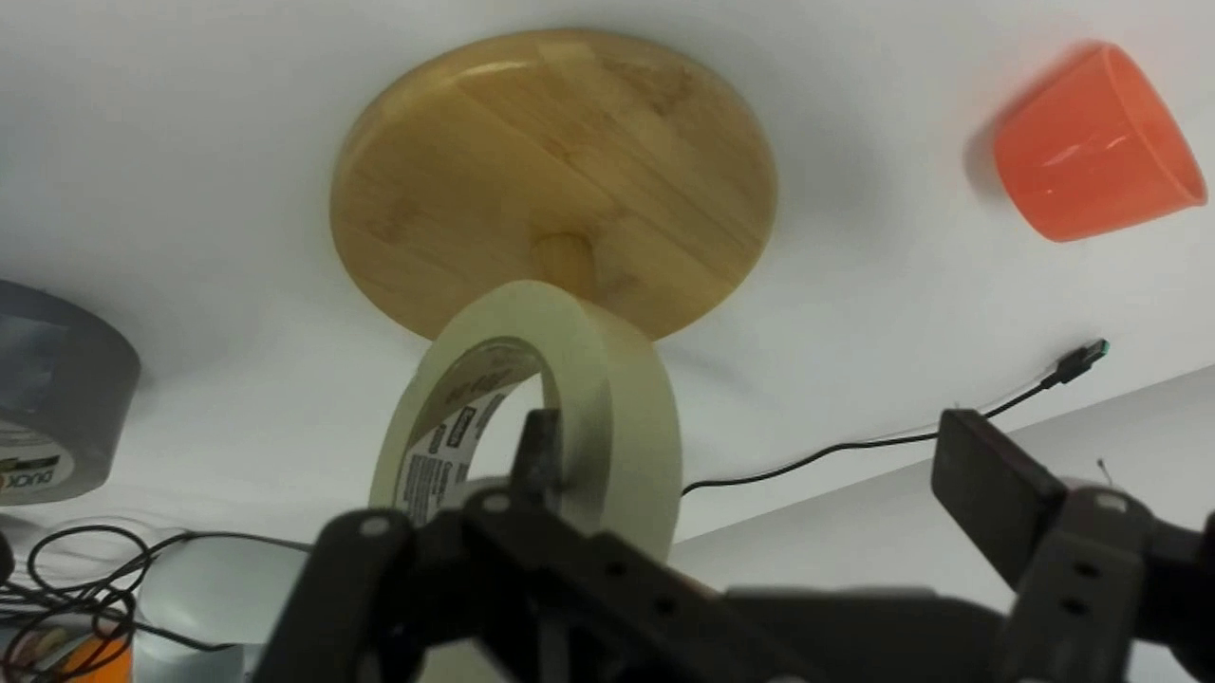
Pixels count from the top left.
Question: What's the straight distance from the black plug at x=1072, y=364 over to the orange cup at x=1093, y=153?
Answer: 25.7 cm

Question: Does the width of the orange cup exceed 10 cm? Answer yes or no.
Answer: no

Question: Which is nearer to the camera, would you say: the gray duct tape or the black plug?
Answer: the gray duct tape

